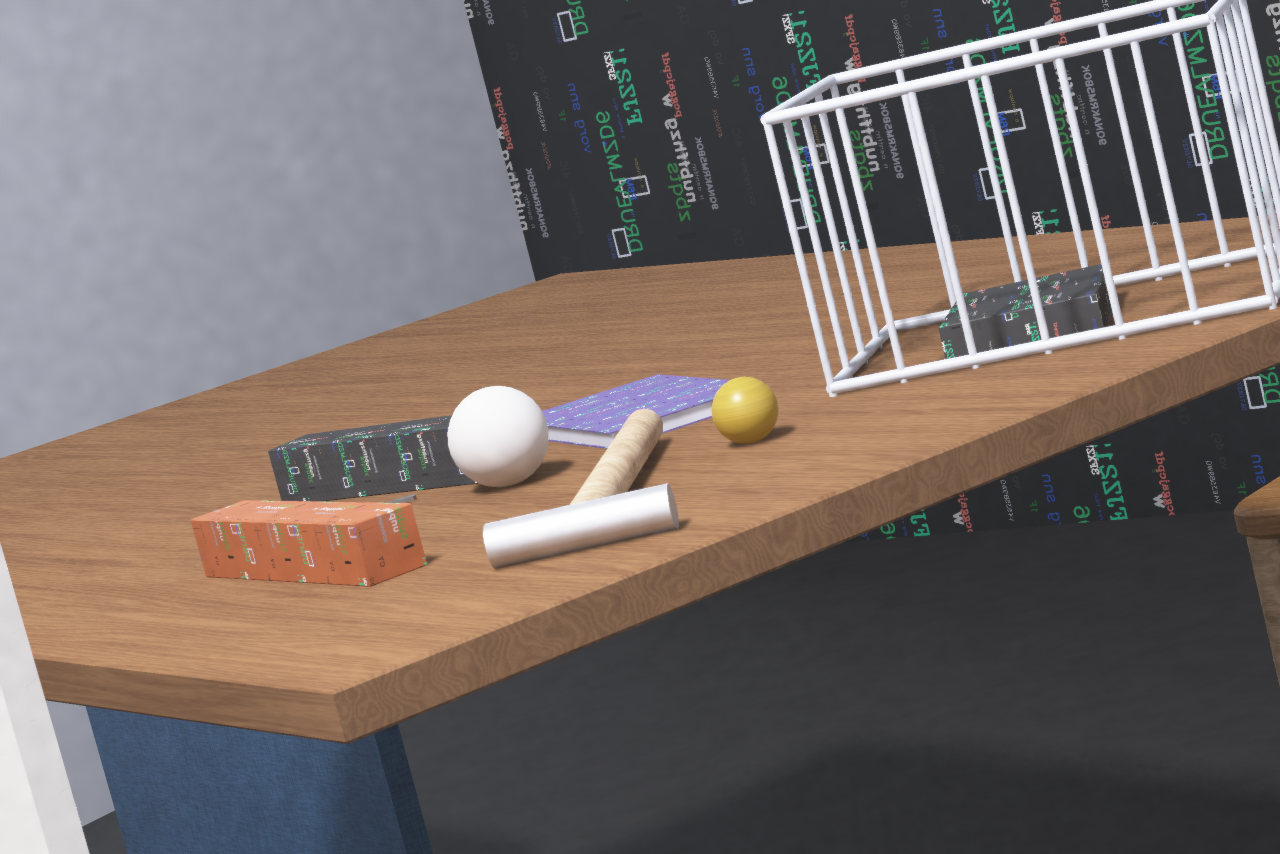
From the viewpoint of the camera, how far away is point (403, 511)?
199.7 cm

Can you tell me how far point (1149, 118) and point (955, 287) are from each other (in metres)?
0.169

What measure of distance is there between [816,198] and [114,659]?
3550 mm

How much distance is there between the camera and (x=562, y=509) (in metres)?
1.929

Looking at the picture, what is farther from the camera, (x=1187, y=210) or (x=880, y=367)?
(x=1187, y=210)

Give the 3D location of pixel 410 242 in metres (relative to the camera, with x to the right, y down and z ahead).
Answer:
(-0.384, -0.309, 5.606)

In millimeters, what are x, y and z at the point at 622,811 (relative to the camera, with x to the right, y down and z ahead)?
(-23, 495, 4309)

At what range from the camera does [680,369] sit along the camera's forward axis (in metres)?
2.530

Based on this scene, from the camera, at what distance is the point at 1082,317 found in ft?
7.312

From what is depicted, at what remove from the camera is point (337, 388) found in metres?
2.923

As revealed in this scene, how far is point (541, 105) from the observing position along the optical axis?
5.720 meters

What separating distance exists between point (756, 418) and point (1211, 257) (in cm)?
42.7

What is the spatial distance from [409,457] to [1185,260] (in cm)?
53.8

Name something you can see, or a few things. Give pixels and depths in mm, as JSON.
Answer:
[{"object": "ball", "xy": [745, 410], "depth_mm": 2117}]

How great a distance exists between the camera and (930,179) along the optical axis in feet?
7.177

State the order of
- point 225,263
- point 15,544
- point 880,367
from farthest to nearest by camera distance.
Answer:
1. point 225,263
2. point 15,544
3. point 880,367

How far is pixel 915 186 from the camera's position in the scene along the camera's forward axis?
5301 millimetres

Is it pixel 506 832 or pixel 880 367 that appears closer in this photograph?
pixel 880 367
